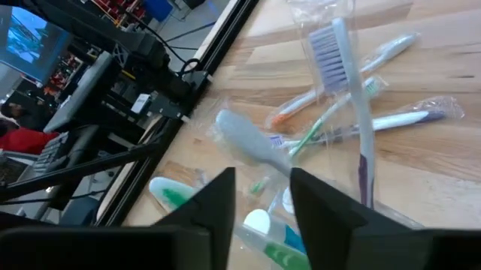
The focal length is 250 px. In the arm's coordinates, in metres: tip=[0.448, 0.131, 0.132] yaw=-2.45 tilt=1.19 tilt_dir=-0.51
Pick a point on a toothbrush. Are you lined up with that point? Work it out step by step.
Toothbrush: pixel (389, 49)
Where the gripper would land if lowered vertically: (375, 245)
Error right in the picture ≈ 0.080 m
Error up in the picture ≈ 0.188 m
Picture right, in the arm's axes = (cos(yaw), sin(yaw)) = (cos(-2.45), sin(-2.45)) = (-0.770, -0.638)
Picture up, in the arm's axes = (-sin(yaw), cos(yaw)) = (0.638, -0.770)
Move = error right * picture right + error up * picture up = 0.080 * (-0.770, -0.638) + 0.188 * (0.638, -0.770) = (0.058, -0.196) m
New position = tip + move = (0.448, 0.131) + (0.058, -0.196) = (0.506, -0.065) m
Length of the move = sqrt(0.058^2 + (-0.196)^2) = 0.204 m
Lined up (within 0.02 m)? 0.204 >= 0.02, so no
